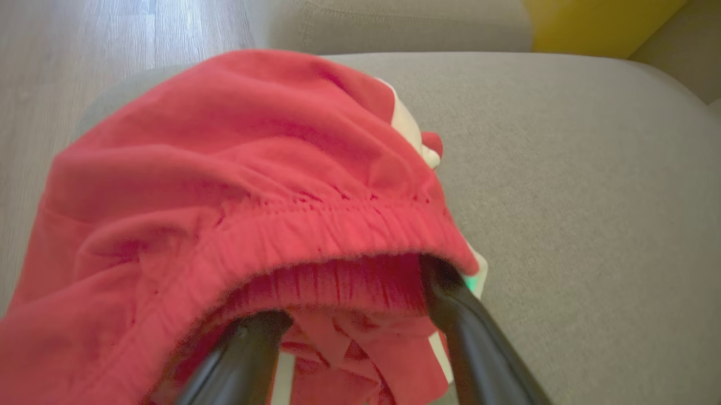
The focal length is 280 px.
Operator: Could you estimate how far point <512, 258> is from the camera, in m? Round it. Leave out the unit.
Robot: 0.24
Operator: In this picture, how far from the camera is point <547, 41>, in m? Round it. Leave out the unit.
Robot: 0.59
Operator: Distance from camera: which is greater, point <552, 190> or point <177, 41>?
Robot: point <177, 41>
